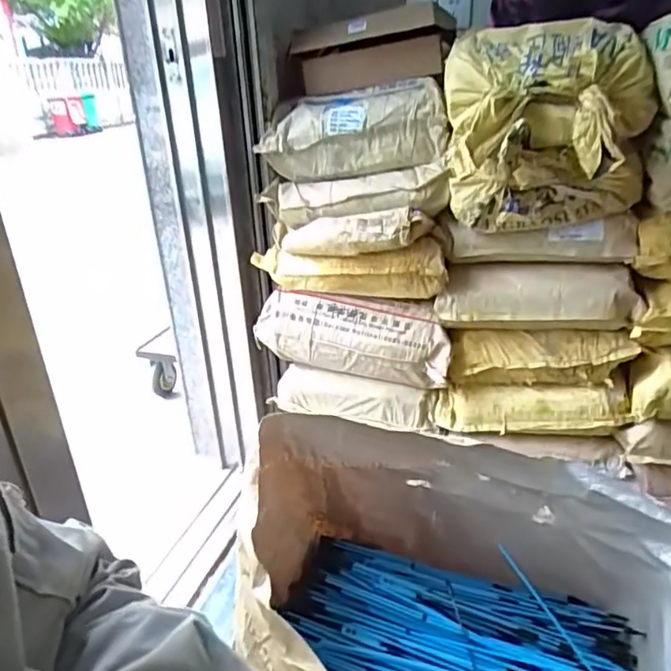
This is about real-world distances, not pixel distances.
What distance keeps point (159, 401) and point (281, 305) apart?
944 millimetres

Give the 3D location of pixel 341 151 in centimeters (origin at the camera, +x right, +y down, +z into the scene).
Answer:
(1.3, -39.3, 122.9)

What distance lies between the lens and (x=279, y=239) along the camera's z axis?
1324 mm

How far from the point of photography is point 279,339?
137.3 cm

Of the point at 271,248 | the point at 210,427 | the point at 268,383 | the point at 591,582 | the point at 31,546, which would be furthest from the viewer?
the point at 210,427

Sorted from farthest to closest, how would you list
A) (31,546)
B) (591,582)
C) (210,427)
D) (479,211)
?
(210,427), (479,211), (591,582), (31,546)

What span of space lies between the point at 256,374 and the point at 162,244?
1.317 ft

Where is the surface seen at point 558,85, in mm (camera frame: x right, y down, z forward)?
(406, -455, 1049)

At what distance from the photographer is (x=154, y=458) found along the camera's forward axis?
2.121m

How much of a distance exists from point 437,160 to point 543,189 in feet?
0.717

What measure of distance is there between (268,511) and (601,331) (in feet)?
2.802

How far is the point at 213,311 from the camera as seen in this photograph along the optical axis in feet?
4.815

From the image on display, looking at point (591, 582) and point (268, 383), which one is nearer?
point (591, 582)

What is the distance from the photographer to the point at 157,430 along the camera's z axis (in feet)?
6.883

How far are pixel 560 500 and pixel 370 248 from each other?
730mm

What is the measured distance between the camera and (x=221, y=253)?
4.560 ft

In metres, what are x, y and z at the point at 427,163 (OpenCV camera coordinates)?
(0.190, -0.357, 1.191)

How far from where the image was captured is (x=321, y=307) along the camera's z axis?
133.5cm

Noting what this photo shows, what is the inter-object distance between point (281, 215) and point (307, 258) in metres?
0.111

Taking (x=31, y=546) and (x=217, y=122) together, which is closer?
(x=31, y=546)

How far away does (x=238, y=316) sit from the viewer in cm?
144.3

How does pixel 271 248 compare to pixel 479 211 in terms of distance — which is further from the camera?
pixel 271 248

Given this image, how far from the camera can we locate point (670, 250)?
1.062 m
